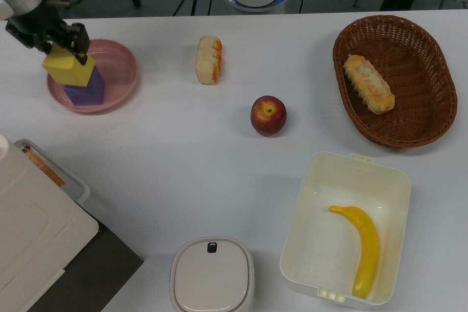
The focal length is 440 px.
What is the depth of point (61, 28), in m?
0.769
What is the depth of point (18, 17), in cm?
70.6
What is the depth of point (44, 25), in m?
0.740
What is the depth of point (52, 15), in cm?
74.4
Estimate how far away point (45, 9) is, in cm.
72.5
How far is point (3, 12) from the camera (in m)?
0.675
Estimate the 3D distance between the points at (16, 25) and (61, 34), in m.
0.071
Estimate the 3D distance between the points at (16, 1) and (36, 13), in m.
0.046
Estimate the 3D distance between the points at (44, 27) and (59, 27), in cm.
2.9
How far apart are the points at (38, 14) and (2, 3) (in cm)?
6.0
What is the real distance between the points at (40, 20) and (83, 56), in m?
0.128
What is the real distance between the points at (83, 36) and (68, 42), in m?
0.034
